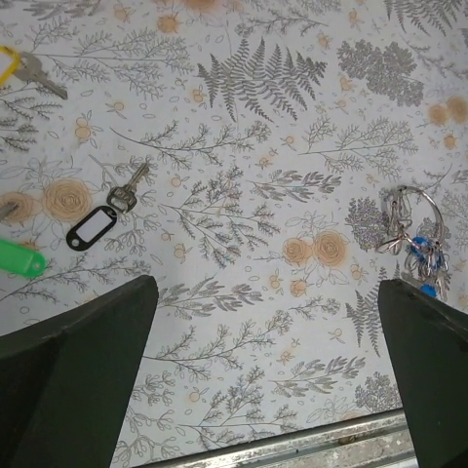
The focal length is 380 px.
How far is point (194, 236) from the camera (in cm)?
36.6
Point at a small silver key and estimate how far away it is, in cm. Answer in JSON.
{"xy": [29, 70], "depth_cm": 33.6}
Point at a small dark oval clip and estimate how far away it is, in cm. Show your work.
Position in the image: (100, 219)
Edge pixels: (69, 247), (112, 209)
Apparent span = sqrt((112 - 69)^2 + (247 - 209)^2) = 57 px
Physical span ≈ 4.9 cm
Depth = focal length * physical span / apparent span = 380 * 4.9 / 57 = 32.7 cm
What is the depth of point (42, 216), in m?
0.32
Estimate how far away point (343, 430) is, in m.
0.39
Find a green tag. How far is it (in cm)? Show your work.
Position in the image: (7, 255)
Edge pixels: (8, 270), (17, 243)
Apparent span = sqrt((17 - 8)^2 + (270 - 243)^2) = 28 px
Physical span ≈ 2.3 cm
Depth = focal length * physical span / apparent span = 380 * 2.3 / 28 = 31.2 cm
